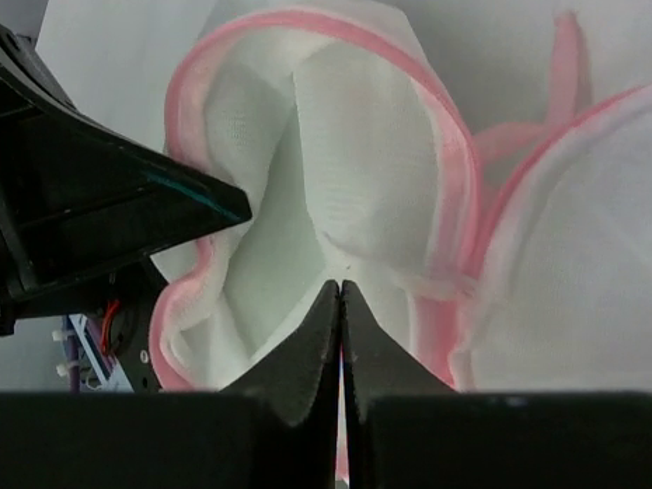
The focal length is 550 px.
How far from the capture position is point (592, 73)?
0.579 ft

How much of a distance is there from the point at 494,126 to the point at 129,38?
30.2 centimetres

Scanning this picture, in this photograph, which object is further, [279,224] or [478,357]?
[279,224]

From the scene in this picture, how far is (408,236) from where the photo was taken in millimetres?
200

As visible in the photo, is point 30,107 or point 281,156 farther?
point 281,156

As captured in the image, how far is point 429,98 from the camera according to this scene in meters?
0.180

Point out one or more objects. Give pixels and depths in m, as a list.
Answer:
- white padded bra (363, 161): 0.202 m

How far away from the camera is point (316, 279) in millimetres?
258

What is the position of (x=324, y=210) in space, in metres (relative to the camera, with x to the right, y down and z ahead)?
(0.000, -0.013, 0.206)

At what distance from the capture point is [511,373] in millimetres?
195

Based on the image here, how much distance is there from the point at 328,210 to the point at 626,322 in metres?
0.107

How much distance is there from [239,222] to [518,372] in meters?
0.119

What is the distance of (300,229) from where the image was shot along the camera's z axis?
265 mm

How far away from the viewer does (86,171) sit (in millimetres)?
198

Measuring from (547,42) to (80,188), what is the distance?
174mm

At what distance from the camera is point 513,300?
0.638ft

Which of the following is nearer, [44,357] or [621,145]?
[621,145]

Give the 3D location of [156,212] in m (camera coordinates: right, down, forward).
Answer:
(-0.064, -0.012, 0.210)
